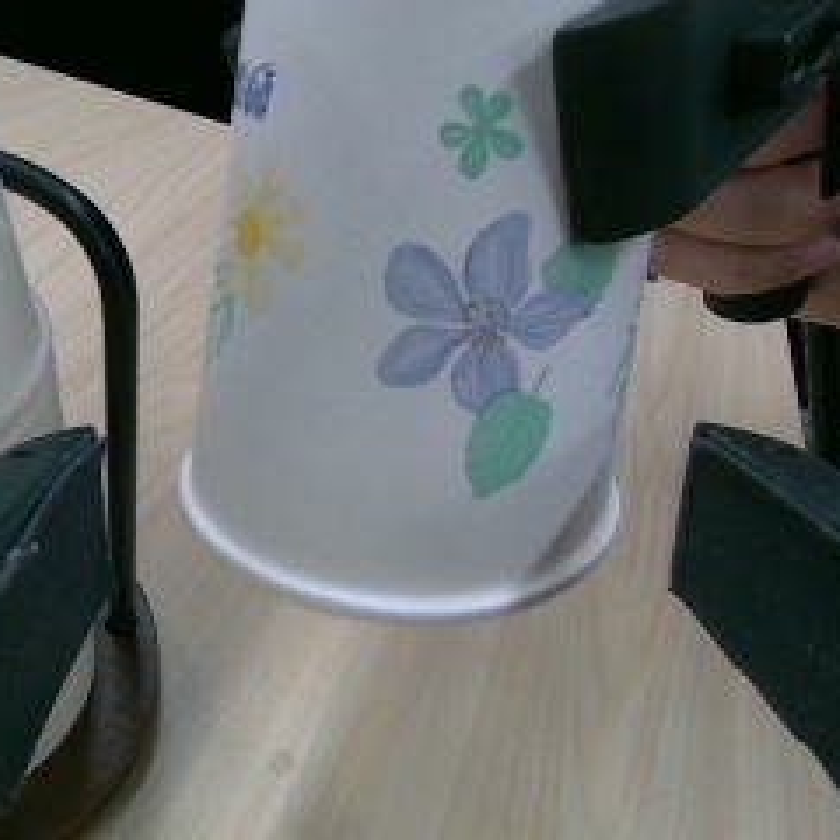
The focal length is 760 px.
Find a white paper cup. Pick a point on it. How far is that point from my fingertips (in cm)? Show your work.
Where the fingertips would meet: at (383, 470), depth ~ 11.4 cm
White paper cup: at (397, 484), depth ~ 9.3 cm
Ahead = object depth - fingertip depth = 9.3 - 11.4 = -2.1 cm
Right of the fingertips ~ 0.0 cm
Down from the fingertips ~ 0.0 cm
Total distance = sqrt(ahead**2 + right**2 + down**2) = sqrt((-2.1)**2 + 0.0**2 + 0.0**2) = 2.1 cm
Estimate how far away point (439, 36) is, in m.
0.075
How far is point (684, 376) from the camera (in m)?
0.374
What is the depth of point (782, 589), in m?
0.076
